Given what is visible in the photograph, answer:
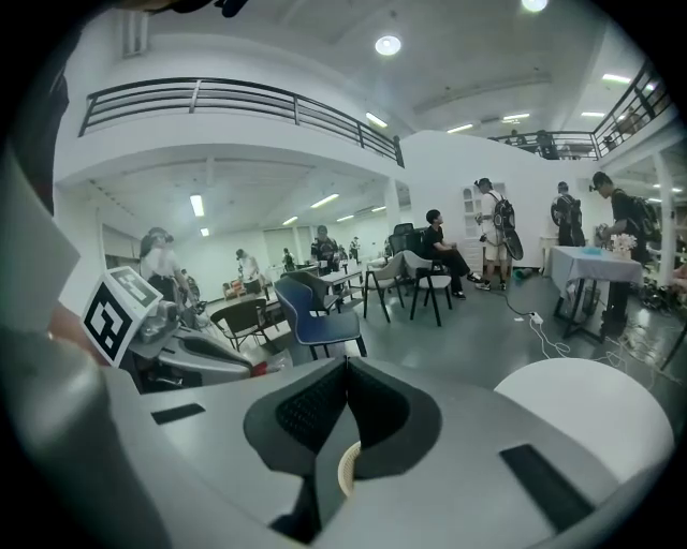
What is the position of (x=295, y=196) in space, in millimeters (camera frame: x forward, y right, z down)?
(4254, -1424, -2216)

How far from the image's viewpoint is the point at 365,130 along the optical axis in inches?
137.06

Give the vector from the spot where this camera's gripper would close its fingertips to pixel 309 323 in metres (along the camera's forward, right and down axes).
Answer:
(1.195, -0.293, 0.360)

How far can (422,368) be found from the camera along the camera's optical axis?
3.733ft

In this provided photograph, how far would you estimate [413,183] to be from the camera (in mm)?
4077

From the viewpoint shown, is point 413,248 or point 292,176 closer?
point 413,248

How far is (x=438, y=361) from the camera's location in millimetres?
1159

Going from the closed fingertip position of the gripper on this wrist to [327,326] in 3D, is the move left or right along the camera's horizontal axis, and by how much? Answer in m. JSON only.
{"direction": "left", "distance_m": 0.130}

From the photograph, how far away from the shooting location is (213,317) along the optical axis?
117.3cm

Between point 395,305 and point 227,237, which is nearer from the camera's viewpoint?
point 395,305

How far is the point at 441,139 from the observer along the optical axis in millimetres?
3126

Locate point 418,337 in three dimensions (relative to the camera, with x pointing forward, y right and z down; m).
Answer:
(1.563, 0.768, 0.671)

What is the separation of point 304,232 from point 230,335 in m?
5.473

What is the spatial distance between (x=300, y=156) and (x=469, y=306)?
11.108ft

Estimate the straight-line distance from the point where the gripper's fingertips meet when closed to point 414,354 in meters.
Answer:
1.538

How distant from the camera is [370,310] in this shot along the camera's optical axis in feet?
7.894

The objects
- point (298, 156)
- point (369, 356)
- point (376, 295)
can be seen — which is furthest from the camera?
point (376, 295)

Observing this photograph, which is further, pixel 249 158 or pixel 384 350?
pixel 249 158

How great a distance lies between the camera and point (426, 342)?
1.445m

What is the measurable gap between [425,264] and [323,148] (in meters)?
2.435

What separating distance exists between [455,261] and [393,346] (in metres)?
1.721

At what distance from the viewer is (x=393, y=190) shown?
3.749 metres

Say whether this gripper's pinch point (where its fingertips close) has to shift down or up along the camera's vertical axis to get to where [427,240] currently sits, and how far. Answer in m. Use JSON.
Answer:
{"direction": "up", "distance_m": 0.620}

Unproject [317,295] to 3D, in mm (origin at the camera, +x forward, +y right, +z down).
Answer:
(1492, -266, 201)

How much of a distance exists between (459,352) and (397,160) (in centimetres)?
516.3

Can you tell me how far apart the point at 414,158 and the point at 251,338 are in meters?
5.674

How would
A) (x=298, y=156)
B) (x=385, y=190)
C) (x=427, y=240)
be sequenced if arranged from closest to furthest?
(x=298, y=156) → (x=427, y=240) → (x=385, y=190)
